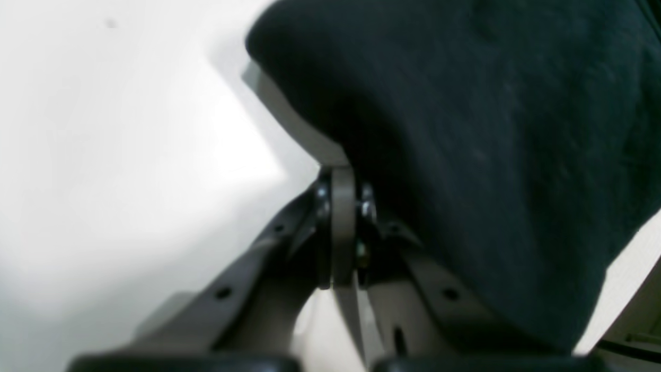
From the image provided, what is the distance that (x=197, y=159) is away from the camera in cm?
10.0

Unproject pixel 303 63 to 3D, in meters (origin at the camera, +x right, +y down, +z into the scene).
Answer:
(-0.009, -0.044, 0.104)

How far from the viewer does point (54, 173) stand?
91 mm

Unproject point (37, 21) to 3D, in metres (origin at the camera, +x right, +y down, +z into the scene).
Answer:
(-0.090, -0.050, 0.089)

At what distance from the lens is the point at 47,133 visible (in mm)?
91

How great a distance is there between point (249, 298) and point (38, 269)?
0.08m

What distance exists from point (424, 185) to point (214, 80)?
3.34 inches

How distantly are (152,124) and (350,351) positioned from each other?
0.11 meters

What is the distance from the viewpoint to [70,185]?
0.300 ft

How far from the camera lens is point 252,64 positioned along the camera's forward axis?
106mm

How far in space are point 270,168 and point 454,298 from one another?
7.4cm

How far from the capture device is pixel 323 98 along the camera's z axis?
0.11 metres

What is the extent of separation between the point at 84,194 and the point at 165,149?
0.090 feet

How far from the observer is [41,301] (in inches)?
3.50

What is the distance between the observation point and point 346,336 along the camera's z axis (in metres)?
0.12

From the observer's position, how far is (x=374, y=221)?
9.0 centimetres

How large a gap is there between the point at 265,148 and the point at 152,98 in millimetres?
40

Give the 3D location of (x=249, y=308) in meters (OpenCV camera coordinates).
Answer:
(-0.017, 0.026, 0.061)
